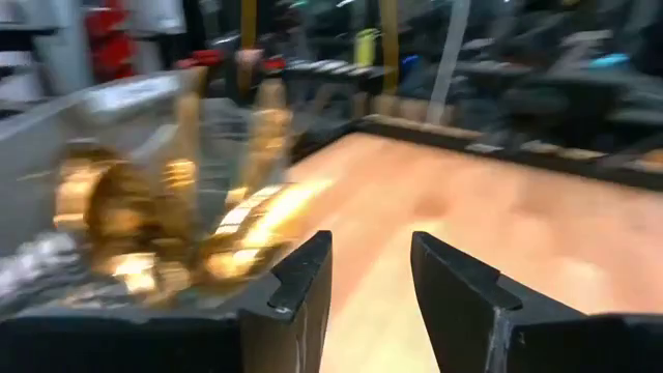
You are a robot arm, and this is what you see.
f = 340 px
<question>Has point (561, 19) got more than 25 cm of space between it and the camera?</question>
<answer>yes</answer>
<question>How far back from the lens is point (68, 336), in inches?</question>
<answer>Maybe 1.4 in.</answer>
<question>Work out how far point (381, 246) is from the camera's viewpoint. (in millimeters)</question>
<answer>I'd estimate 423 mm.</answer>
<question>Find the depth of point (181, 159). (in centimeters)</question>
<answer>Maybe 29.1 cm.</answer>
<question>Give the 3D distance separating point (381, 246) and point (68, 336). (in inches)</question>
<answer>About 15.8 in, straight-line.</answer>
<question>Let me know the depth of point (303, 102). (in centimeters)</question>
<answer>Around 355.8 cm.</answer>
